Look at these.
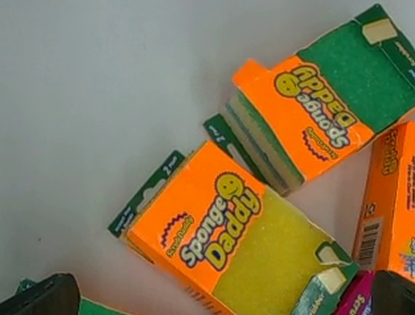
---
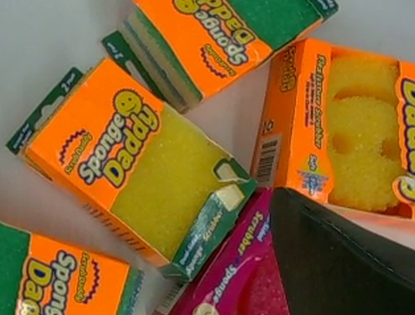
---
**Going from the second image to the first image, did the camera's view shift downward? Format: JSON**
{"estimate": "no"}

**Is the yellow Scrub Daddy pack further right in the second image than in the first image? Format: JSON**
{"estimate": "no"}

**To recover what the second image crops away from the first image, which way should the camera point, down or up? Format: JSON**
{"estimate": "up"}

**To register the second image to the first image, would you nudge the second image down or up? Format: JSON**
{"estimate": "down"}

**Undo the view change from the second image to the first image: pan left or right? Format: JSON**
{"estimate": "right"}

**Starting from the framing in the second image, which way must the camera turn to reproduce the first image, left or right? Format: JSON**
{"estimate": "left"}

